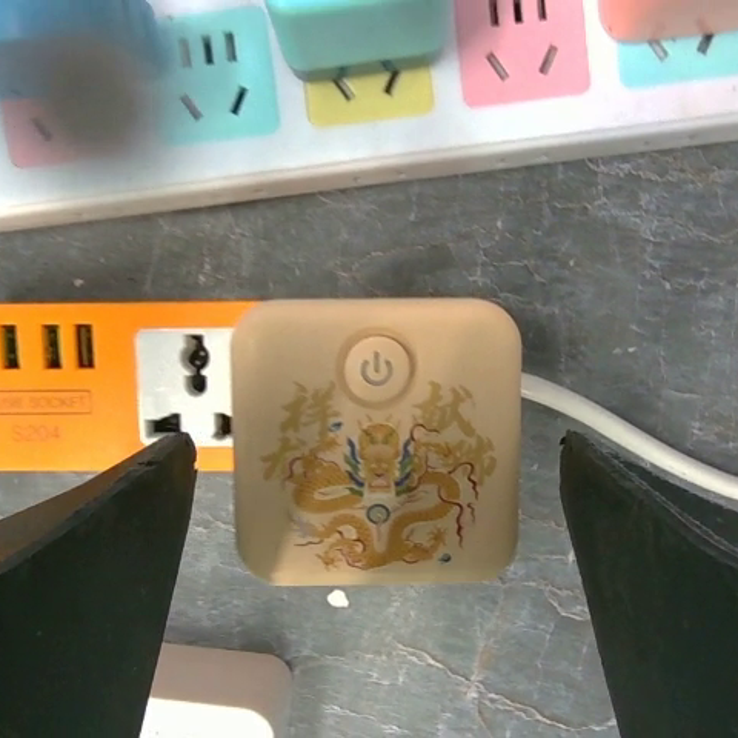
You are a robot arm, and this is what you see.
- aim check on the orange socket block at pixel (29, 362), tolerance 5 centimeters
a) Yes
b) No
- b)
- Moving forward 1.6 centimeters along where it's aimed, does the hand stay short of the orange socket block at pixel (29, 362)?
a) No
b) Yes
- b)
- how much further does the gripper need to advance to be level with the coloured power strip at pixel (537, 93)
a) 2.2 centimeters
b) 8.8 centimeters
c) 4.4 centimeters
- b)
- Tell me how far the end effector's fingertips are from the white power strip at pixel (220, 691).
a) 23.0 centimeters
b) 11.1 centimeters
- b)
